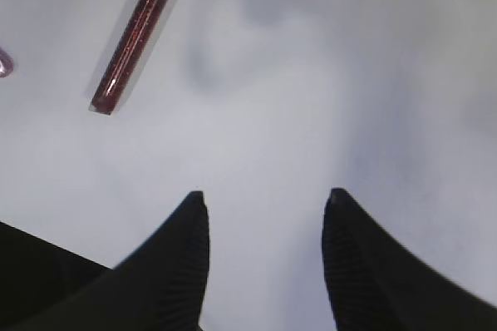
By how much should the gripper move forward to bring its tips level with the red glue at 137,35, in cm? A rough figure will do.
15
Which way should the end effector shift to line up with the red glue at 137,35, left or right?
left
